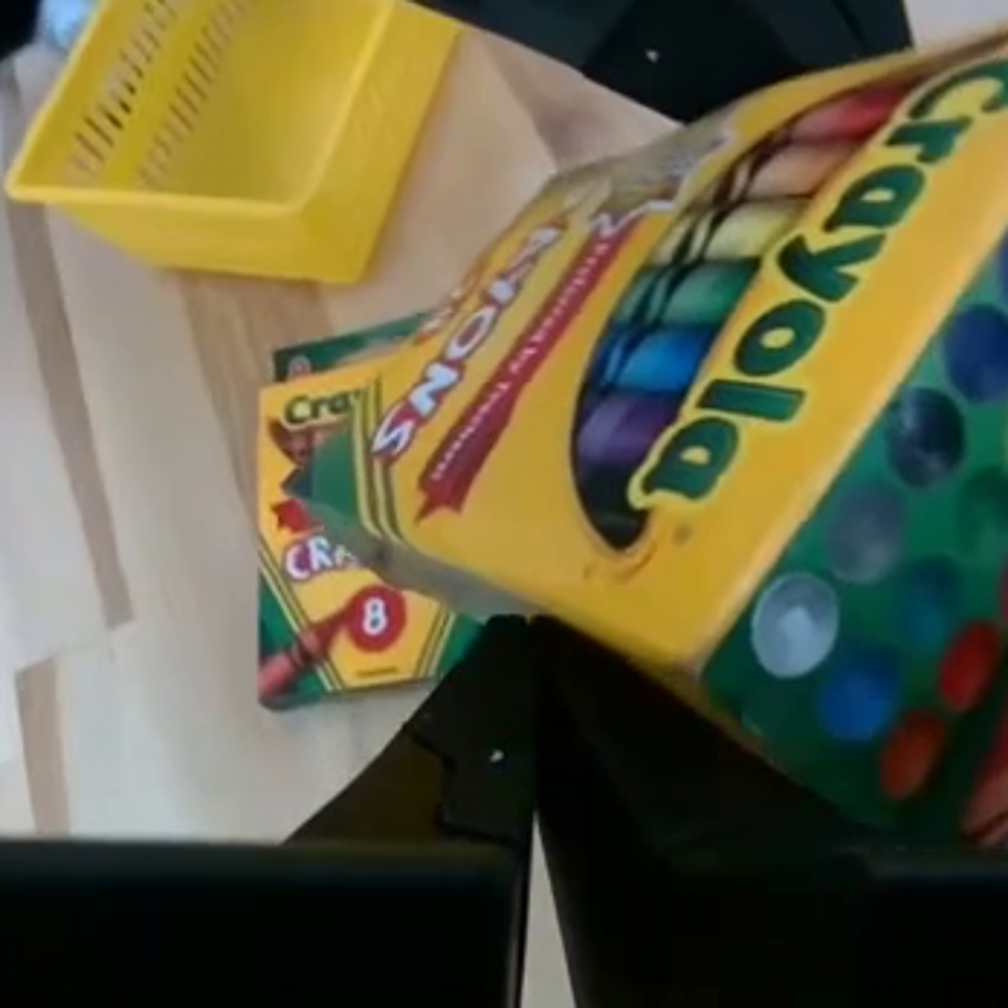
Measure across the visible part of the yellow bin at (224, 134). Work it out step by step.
Real size: about 12.0 cm
Opposite edges: (72, 51), (399, 179)
Apparent size = sqrt((399 - 72)^2 + (179 - 51)^2) = 351 px
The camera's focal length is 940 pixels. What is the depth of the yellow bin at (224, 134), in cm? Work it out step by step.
Distance = focal length * real size / apparent size = 940 * 12.0 / 351 = 32.1 cm
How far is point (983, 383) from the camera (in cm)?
7.9
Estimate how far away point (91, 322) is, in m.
0.34
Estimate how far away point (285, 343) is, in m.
0.31
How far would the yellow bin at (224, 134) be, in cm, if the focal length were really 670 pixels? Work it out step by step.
Distance = focal length * real size / apparent size = 670 * 12.0 / 351 = 22.9 cm
